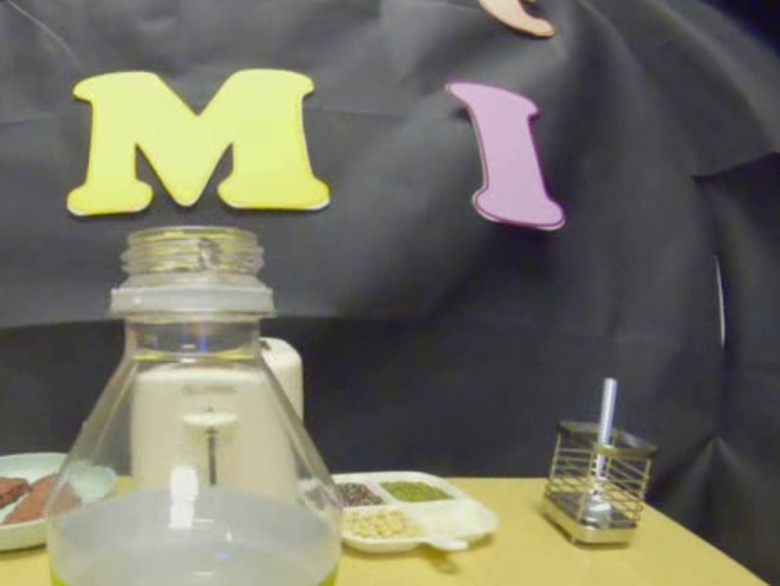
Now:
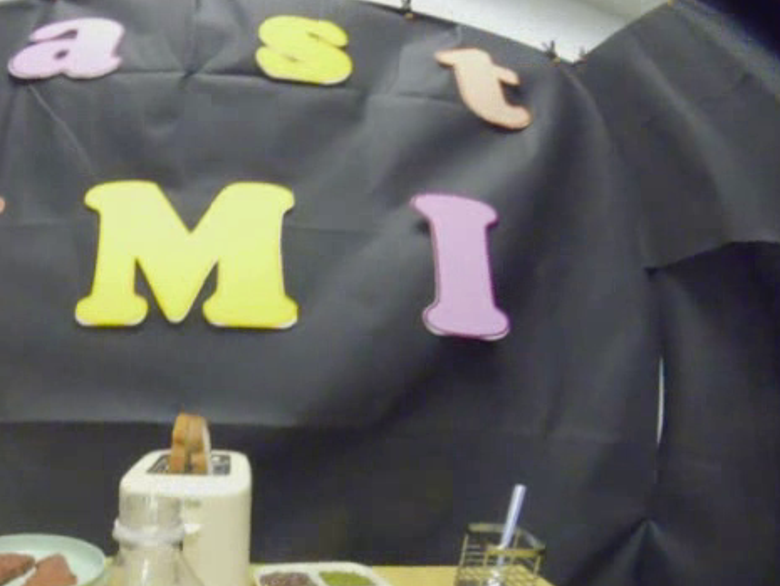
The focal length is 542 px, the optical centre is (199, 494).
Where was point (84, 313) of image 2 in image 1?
[78, 202]
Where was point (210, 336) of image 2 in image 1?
[228, 220]
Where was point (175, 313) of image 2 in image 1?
[185, 196]
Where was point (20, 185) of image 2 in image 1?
[1, 87]
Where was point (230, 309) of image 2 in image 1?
[250, 190]
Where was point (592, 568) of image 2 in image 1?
[663, 489]
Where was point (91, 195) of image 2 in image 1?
[81, 87]
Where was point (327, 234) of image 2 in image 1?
[355, 117]
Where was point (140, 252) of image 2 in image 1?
[140, 137]
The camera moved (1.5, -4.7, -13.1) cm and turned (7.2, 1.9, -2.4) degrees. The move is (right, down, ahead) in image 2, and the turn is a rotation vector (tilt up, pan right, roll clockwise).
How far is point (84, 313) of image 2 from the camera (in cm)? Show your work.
In image 1: (78, 202)
Lens distortion: too large to triangulate
Estimated depth: about 77.9 cm
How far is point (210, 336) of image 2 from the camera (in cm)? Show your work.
In image 1: (228, 220)
Lens distortion: too large to triangulate
Estimated depth: about 78.3 cm
